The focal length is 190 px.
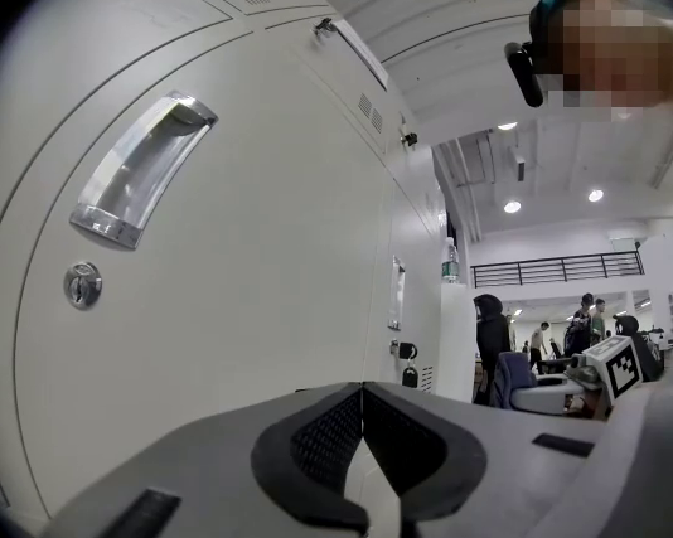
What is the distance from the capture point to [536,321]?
3.400m

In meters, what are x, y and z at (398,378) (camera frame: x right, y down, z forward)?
(0.090, 0.163, 0.245)

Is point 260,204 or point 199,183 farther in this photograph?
point 260,204

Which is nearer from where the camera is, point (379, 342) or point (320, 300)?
point (320, 300)

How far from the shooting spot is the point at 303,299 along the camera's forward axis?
0.494 feet

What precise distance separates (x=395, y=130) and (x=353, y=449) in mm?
531

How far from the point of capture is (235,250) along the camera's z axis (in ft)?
0.387

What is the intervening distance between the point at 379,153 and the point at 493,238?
6.735m

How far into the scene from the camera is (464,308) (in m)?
0.461

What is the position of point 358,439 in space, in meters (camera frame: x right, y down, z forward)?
(0.010, 0.100, 0.087)

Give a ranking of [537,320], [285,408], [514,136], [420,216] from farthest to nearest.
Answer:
[537,320] → [514,136] → [420,216] → [285,408]

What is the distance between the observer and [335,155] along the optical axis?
0.205 meters

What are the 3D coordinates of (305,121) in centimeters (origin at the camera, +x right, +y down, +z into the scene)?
(-3.6, -15.5, 17.6)

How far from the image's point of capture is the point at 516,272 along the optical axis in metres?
4.138

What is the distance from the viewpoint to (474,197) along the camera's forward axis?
425.3cm

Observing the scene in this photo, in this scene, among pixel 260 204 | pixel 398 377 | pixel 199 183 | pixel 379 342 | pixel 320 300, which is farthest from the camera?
pixel 398 377

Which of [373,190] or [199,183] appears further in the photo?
[373,190]

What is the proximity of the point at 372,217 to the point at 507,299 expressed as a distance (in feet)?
21.051

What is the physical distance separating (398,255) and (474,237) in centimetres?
669.2

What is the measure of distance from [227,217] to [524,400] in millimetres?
365

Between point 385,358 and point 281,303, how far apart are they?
6.36 inches

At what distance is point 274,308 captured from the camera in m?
0.132

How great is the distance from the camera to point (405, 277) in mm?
297
